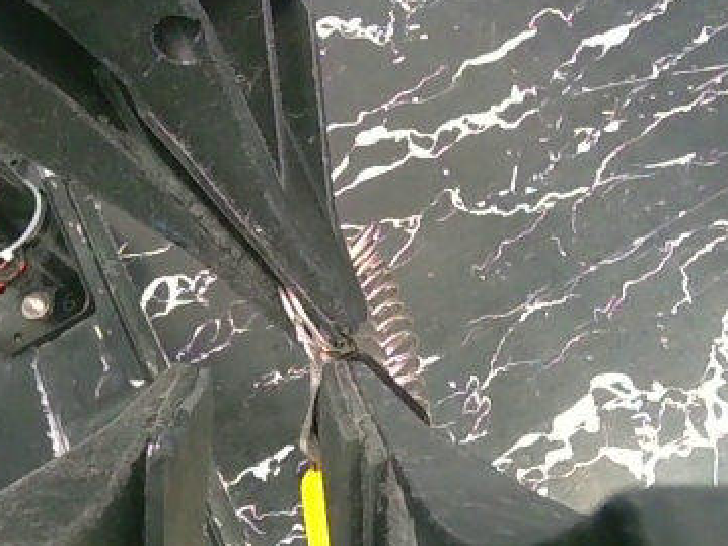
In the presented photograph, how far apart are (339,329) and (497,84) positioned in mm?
385

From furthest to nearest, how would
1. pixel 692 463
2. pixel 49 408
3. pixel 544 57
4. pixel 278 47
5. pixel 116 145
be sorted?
pixel 544 57, pixel 49 408, pixel 692 463, pixel 278 47, pixel 116 145

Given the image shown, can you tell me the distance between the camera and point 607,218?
1.534 ft

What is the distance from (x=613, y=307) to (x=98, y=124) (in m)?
0.360

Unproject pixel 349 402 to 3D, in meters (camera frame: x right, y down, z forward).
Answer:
(-0.002, 0.019, 0.119)

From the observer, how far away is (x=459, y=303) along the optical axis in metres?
0.462

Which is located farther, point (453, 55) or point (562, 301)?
point (453, 55)

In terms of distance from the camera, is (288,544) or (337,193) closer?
(288,544)

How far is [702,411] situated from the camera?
0.413m

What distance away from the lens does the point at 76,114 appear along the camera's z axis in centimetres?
13.2

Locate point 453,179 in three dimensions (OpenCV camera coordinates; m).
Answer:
(0.054, -0.057, 0.498)

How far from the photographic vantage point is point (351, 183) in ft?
1.675

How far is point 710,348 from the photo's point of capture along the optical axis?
426mm

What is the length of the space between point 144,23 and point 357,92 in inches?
16.90

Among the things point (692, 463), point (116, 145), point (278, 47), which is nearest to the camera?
point (116, 145)

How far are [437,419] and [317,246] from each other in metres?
0.285

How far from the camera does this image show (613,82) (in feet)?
1.662

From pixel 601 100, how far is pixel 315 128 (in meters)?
0.361

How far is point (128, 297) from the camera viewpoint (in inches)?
20.01

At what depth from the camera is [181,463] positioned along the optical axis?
93mm

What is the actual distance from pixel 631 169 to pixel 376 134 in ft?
0.513

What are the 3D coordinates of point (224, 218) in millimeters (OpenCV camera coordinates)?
(-28, -11, 157)

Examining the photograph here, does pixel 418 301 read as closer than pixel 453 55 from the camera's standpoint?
Yes
